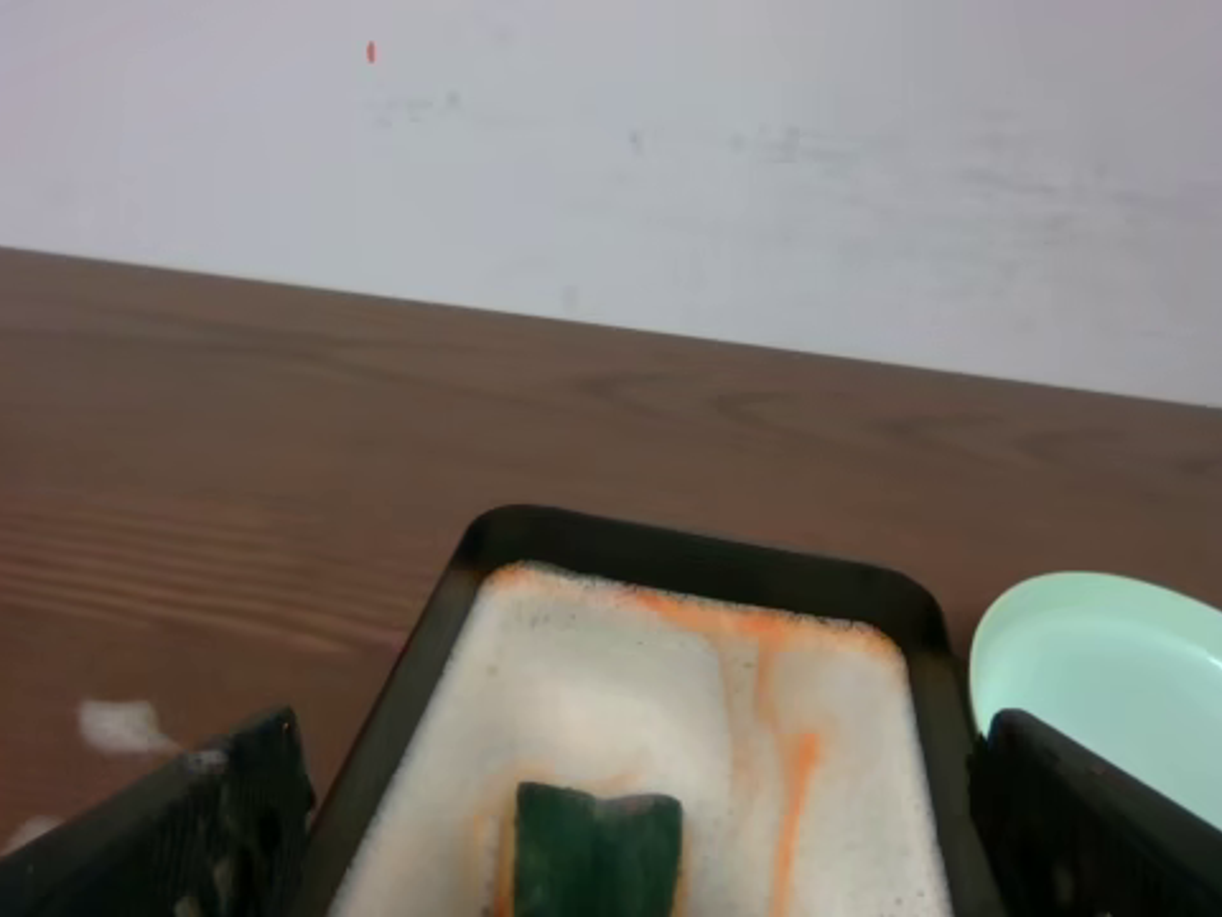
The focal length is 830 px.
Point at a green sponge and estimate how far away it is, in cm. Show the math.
Pixel: (599, 844)
Edges: (514, 849), (677, 855)
Apparent size = √((677 − 514)² + (855 − 849)²) = 163 px
True size ≈ 4.6 cm
Depth = focal length × true size / apparent size = 830 × 4.6 / 163 = 23.4 cm
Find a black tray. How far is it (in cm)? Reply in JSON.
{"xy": [691, 564], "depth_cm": 35.0}
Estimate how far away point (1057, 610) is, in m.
0.344
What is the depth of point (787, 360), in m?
0.592
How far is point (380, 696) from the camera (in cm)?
27.9
